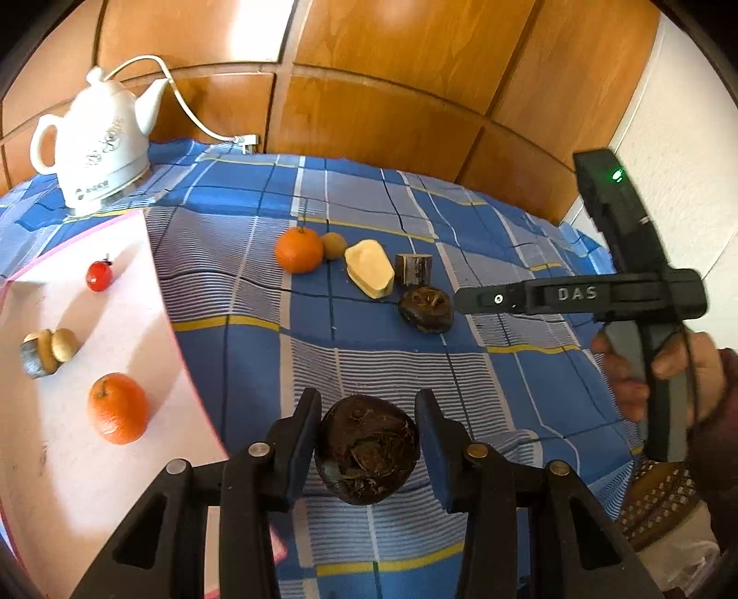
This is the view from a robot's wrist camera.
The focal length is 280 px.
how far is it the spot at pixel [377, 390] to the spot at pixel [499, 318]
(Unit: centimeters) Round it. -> 17 cm
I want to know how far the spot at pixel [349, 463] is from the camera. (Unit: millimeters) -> 91 mm
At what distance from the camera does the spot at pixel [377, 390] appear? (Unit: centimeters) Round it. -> 19 cm
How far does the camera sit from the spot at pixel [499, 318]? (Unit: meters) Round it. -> 0.28 m
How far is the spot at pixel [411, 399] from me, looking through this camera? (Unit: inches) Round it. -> 7 in
